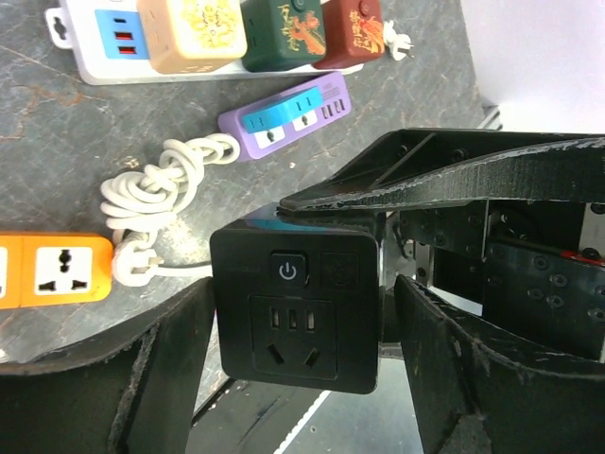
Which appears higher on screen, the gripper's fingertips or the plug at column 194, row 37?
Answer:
the plug at column 194, row 37
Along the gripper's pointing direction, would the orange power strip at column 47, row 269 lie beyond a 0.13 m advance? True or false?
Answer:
false
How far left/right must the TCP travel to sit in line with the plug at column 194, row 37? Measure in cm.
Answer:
left by 7.5 cm
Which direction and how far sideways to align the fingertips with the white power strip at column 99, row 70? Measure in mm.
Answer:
left by 149 mm
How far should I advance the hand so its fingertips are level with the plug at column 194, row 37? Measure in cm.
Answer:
about 17.8 cm
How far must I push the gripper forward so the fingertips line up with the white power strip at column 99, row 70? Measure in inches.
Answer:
about 7.0 in
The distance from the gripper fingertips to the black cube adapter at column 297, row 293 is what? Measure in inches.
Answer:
about 0.9 in
